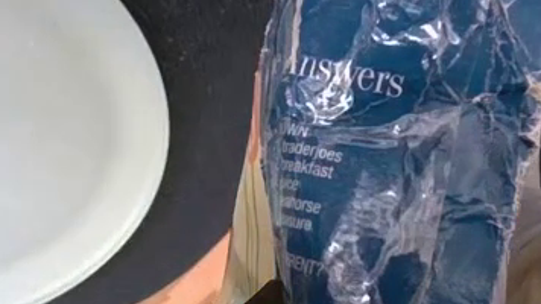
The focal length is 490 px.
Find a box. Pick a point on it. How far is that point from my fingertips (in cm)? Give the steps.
Where the fingertips would meet: at (350, 300), depth ≈ 11.0 cm
Box: at (400, 180), depth ≈ 6.7 cm
Forward = object depth - fingertip depth = 6.7 - 11.0 = -4.3 cm
Right of the fingertips ≈ 0.3 cm
Down from the fingertips ≈ -2.4 cm
Total distance = sqrt(forward^2 + right^2 + down^2) = sqrt((-4.3)^2 + 0.3^2 + (-2.4)^2) = 4.9 cm
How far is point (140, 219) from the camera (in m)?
0.366
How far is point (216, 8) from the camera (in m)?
0.324
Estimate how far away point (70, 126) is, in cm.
31.4
